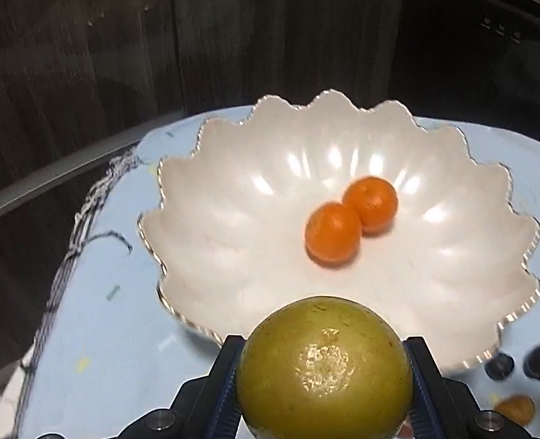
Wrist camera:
- Give the range difference of the light blue tablecloth at (98, 374) relative to the round yellow-green citrus fruit at (324, 382).
1) 3.4 centimeters
2) 16.4 centimeters
3) 7.5 centimeters
4) 35.7 centimeters
- 2
- Along the camera's viewing axis, how much farther is pixel (443, 122) than the white scalloped petal-shaped bowl at (464, 258)?
1) 16.0 centimeters
2) 23.9 centimeters
3) 10.7 centimeters
- 1
- Camera-to-pixel (87, 235) range?
1) 139.8 centimeters
2) 288.3 centimeters
3) 32.9 centimeters
4) 67.8 centimeters
- 3
- Pixel (397, 29) is how far from the camera?
1) 63.9 centimeters
2) 30.7 centimeters
3) 132.7 centimeters
- 1
- Give the depth of pixel (217, 34) relative to the camera.
1) 82.5 centimeters
2) 52.2 centimeters
3) 130.3 centimeters
- 2
- Need to know the nearer one: pixel (433, 163) or pixel (89, 348).
1) pixel (433, 163)
2) pixel (89, 348)
- 2
- I want to know how far pixel (189, 212) is from the camera.
1) 8.9 centimeters
2) 4.8 centimeters
3) 16.3 centimeters
4) 30.0 centimeters
- 4
